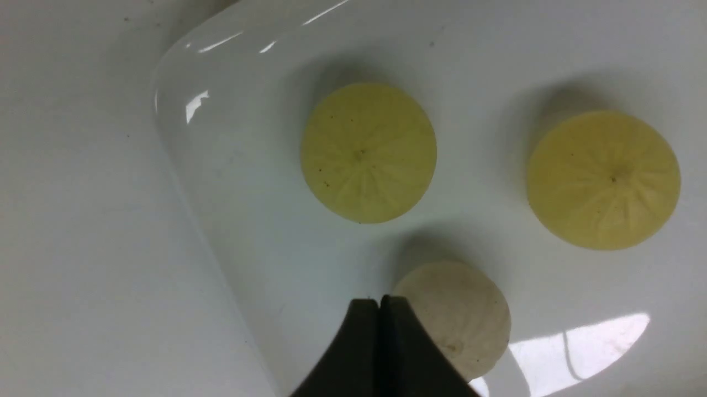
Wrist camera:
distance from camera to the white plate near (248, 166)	9.0 inches.
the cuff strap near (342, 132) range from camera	Cuff strap not found.
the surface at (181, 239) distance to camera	9.4 inches.
